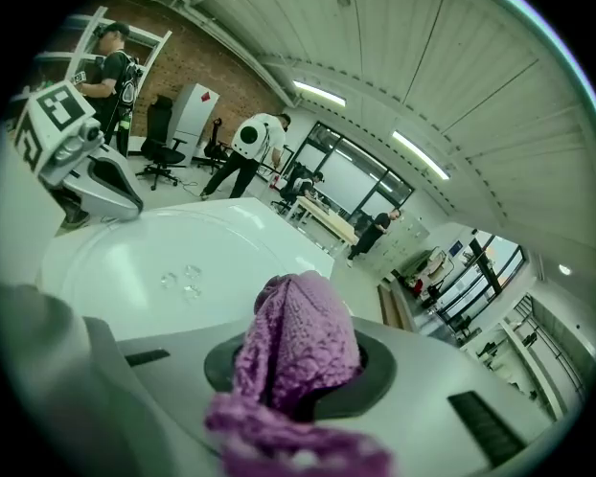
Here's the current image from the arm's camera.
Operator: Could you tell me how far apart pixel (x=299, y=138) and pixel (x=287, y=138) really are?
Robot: Roughly 0.40 m
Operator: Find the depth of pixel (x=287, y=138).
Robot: Roughly 4.12 m
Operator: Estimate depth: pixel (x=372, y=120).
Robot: Roughly 2.46 m
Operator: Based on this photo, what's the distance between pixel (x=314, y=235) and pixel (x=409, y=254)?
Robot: Roughly 2.55 m
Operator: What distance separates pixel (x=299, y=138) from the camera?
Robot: Roughly 3.99 m
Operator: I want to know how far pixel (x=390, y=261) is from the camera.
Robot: Roughly 3.40 m
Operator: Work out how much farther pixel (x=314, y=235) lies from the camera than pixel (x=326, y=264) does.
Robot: Roughly 3.21 m
